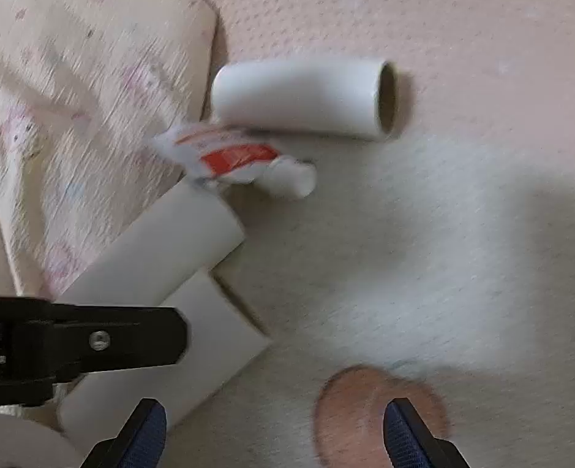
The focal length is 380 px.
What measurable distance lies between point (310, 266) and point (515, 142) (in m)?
0.129

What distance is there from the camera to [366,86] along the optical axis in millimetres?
168

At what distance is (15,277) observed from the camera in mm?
167

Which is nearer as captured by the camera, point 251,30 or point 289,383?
point 289,383

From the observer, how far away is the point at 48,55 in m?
0.190

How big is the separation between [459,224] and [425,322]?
0.050 m

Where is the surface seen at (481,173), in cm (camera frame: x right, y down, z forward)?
(9.6, -3.3, 16.9)

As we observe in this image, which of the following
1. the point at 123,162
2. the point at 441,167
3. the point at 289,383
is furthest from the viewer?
the point at 123,162

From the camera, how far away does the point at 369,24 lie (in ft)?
0.647

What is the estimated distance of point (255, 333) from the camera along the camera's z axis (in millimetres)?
160

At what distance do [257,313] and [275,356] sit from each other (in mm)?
24

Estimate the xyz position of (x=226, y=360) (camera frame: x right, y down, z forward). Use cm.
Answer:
(-2.6, 5.5, 15.5)

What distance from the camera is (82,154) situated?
19.5 centimetres

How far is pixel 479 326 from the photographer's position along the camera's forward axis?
0.446 feet

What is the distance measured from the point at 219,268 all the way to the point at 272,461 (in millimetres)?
100

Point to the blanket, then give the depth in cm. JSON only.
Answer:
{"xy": [368, 429], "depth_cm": 13.0}

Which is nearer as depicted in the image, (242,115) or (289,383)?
(289,383)

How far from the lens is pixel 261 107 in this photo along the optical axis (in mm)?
203
